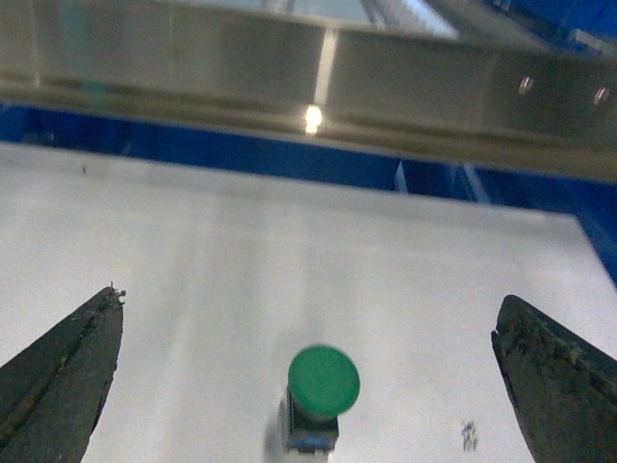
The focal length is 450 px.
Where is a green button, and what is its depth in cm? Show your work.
Pixel: (324, 381)
Edge pixels: (297, 354), (350, 407)
Span in the image = √((350 − 297)² + (407 − 354)²) = 75 px
Physical span ≈ 3.6 cm
Depth = focal length × physical span ÷ span in the image = 450 × 3.6 ÷ 75 = 21.6 cm
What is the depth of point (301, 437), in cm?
24.9
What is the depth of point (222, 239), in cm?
39.4
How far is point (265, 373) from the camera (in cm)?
30.8
